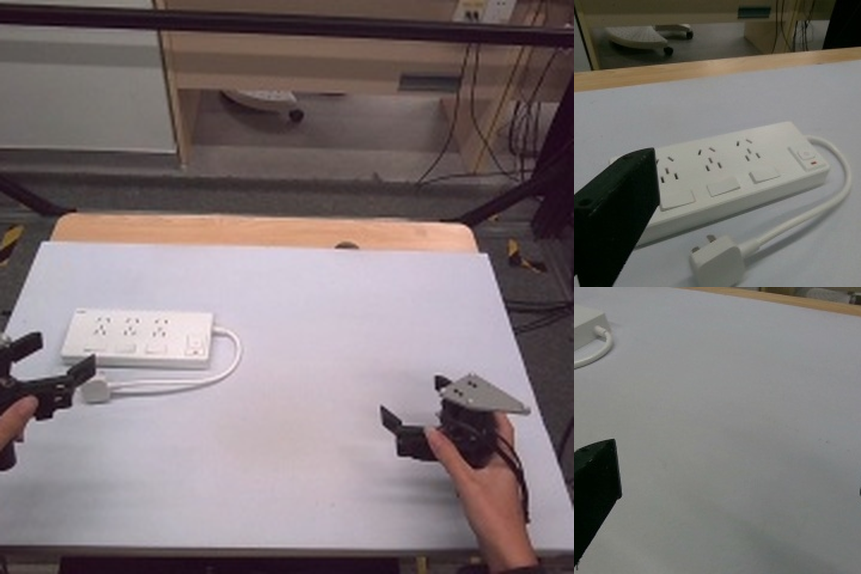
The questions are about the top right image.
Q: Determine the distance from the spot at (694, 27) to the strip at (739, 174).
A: 2181 millimetres.
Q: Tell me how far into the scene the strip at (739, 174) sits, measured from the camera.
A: 255 millimetres.
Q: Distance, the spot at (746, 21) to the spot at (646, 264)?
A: 1474 millimetres.
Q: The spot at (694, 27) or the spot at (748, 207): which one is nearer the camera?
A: The spot at (748, 207).
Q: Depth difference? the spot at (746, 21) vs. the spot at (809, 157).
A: 1167 millimetres.
